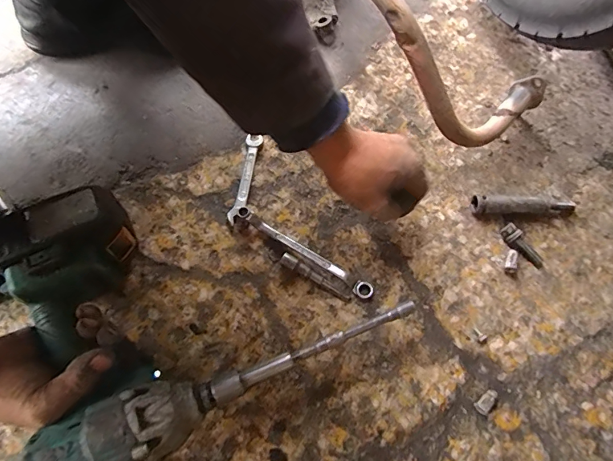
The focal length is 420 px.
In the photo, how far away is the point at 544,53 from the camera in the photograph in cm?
57.4

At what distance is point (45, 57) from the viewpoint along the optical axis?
550mm

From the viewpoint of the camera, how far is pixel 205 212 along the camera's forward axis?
0.470 m

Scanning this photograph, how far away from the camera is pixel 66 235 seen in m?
0.372

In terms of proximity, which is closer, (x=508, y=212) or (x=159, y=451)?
(x=159, y=451)

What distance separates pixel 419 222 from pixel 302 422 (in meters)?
0.244

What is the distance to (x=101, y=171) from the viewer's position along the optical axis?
48.1cm

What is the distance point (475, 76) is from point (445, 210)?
204 millimetres

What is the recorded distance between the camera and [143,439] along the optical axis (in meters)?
0.294

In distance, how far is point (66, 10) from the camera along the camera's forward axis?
0.455m

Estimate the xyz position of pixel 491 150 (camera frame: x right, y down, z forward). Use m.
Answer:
(0.227, -0.097, 0.515)

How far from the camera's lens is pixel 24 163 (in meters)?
0.483

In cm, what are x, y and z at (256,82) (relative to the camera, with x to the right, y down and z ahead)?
(-3.6, -10.6, 30.2)

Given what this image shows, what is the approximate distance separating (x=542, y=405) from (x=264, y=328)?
28.3 centimetres

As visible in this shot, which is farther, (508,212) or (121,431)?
(508,212)

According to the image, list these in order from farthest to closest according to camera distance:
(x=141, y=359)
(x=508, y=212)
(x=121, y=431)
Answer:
(x=508, y=212)
(x=141, y=359)
(x=121, y=431)

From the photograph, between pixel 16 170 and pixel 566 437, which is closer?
pixel 566 437

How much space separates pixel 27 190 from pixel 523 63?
638 millimetres

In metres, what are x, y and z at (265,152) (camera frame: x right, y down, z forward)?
(-0.048, -0.092, 0.499)

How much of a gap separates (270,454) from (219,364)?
0.095 meters

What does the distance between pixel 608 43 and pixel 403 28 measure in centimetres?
22.4

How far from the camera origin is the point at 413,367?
0.419m

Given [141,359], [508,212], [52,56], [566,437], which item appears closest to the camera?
[141,359]
